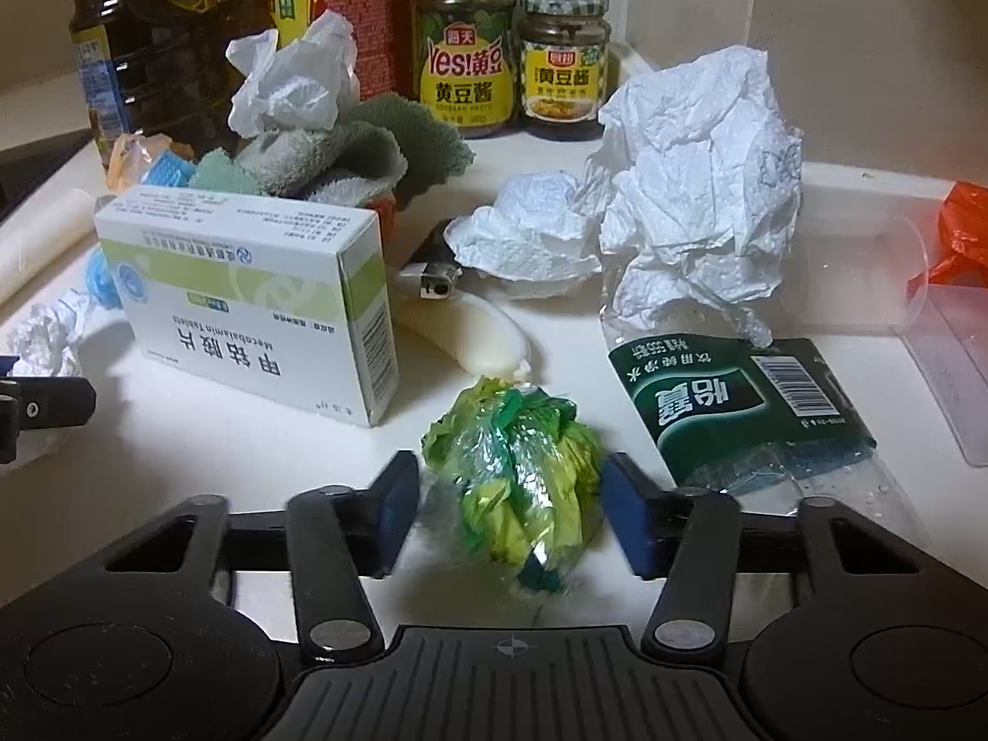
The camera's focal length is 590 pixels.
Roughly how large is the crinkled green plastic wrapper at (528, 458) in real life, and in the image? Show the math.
True span ~ 4.5 cm
Opposite edges: (468, 547), (569, 400)
Span in the image = sqrt((569 - 468)**2 + (547 - 400)**2) = 178 px
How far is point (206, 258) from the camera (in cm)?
17.0
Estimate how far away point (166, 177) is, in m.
0.22
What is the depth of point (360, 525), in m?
0.09
